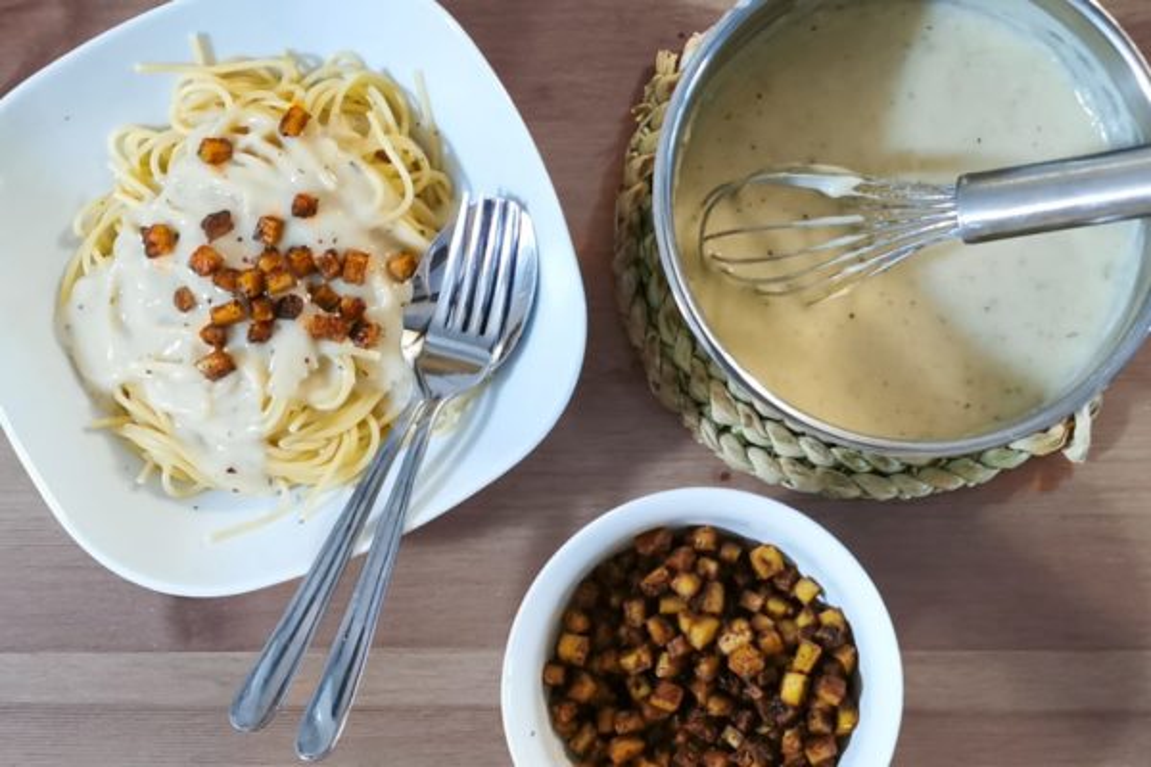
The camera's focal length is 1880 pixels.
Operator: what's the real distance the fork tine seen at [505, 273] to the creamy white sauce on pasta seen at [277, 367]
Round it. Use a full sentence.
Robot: In the real scene, the fork tine seen at [505, 273] and the creamy white sauce on pasta seen at [277, 367] are separated by 8 centimetres, point to point.
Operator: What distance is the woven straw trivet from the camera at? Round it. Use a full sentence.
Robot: In camera coordinates, the woven straw trivet has a depth of 63 centimetres.
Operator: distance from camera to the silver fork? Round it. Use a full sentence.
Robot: The camera depth at the silver fork is 63 centimetres.
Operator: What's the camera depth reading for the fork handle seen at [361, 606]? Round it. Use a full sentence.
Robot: From the lens, the fork handle seen at [361, 606] is about 62 centimetres away.
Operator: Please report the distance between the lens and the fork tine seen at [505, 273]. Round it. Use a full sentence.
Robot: The distance between the lens and the fork tine seen at [505, 273] is 62 centimetres.
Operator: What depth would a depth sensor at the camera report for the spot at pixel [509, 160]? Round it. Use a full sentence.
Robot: The spot at pixel [509, 160] lies at roughly 62 centimetres from the camera.
